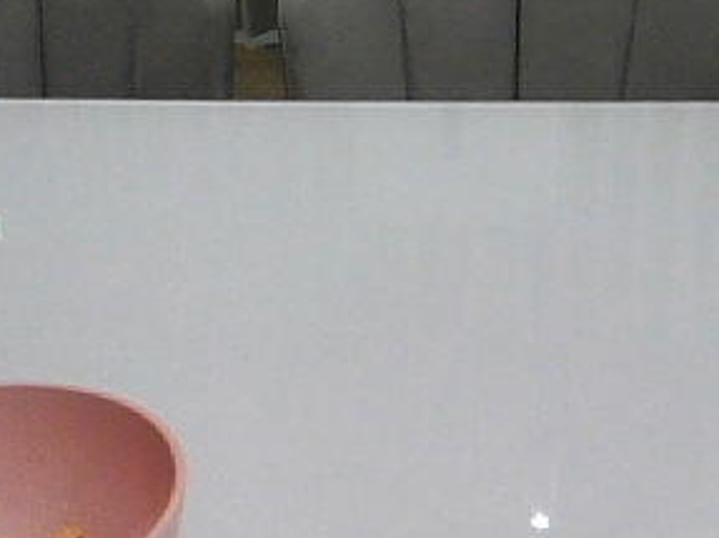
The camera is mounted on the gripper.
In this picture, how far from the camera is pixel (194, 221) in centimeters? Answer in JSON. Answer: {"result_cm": 70.3}
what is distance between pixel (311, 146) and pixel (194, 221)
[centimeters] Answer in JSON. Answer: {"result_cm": 14.5}
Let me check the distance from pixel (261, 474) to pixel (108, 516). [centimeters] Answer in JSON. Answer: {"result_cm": 8.0}
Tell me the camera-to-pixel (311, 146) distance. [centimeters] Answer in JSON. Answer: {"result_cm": 82.2}
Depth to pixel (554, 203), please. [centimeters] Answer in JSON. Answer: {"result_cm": 71.3}
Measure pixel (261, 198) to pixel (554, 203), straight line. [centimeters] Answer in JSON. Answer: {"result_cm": 17.2}
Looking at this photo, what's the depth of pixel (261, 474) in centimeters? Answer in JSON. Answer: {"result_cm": 45.9}
